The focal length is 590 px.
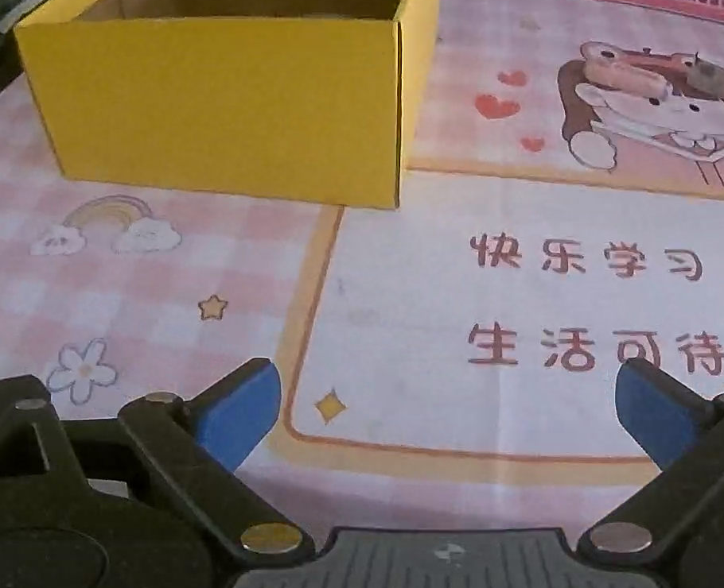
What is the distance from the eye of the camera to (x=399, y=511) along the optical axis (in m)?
0.231

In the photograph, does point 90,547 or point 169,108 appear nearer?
point 90,547

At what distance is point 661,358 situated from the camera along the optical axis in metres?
0.268

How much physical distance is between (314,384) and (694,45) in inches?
19.95

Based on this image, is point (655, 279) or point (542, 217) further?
point (542, 217)

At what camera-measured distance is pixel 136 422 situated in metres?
0.088

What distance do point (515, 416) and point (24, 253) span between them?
0.985 ft

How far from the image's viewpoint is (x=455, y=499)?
0.763ft

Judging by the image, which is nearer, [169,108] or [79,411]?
[79,411]

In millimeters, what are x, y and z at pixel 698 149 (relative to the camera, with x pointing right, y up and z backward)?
(246, 103, -377)

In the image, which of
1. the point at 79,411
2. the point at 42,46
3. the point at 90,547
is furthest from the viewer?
the point at 42,46

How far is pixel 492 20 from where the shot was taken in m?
0.518

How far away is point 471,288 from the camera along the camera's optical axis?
0.304m

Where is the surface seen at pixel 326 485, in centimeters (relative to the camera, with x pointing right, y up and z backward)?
(-1.6, -8.0, -24.0)

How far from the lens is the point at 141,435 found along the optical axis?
0.274 feet

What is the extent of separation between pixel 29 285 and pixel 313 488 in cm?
20.9

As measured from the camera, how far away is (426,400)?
264mm

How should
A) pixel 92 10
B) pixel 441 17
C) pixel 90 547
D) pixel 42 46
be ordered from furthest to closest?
pixel 441 17
pixel 92 10
pixel 42 46
pixel 90 547

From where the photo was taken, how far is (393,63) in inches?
10.60

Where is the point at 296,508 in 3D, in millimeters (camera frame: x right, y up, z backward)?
(-29, -89, -235)

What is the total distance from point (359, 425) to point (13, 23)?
0.564 meters

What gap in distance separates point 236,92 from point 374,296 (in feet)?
0.426

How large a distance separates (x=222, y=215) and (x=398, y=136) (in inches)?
4.61
